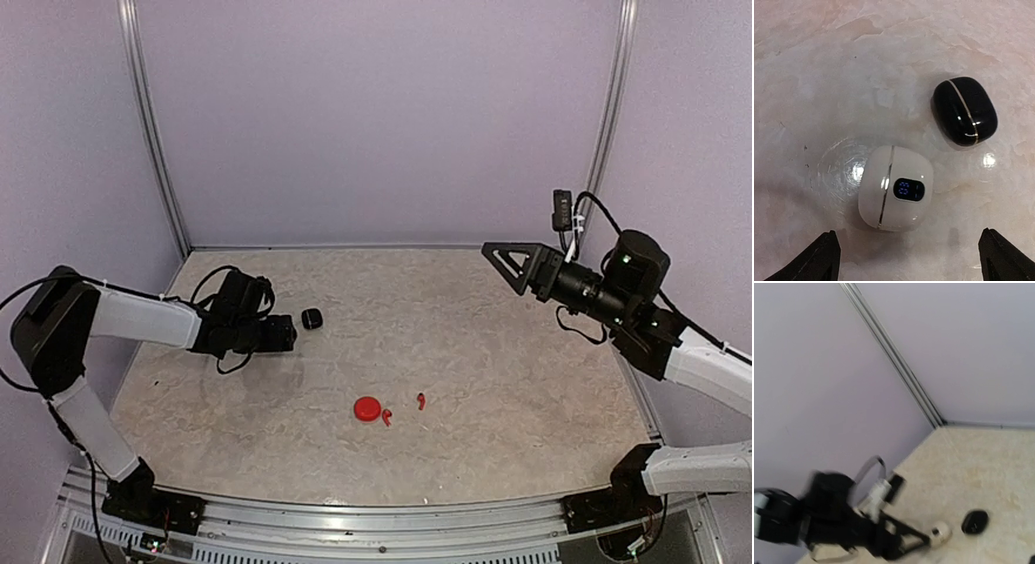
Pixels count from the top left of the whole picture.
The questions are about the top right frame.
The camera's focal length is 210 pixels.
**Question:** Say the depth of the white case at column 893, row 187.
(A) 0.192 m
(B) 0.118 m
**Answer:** B

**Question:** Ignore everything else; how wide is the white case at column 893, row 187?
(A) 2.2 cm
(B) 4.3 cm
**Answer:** B

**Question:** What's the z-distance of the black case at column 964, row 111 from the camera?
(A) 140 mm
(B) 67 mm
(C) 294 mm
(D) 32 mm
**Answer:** A

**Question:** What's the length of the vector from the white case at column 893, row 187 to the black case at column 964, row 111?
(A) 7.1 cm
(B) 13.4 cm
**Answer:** A

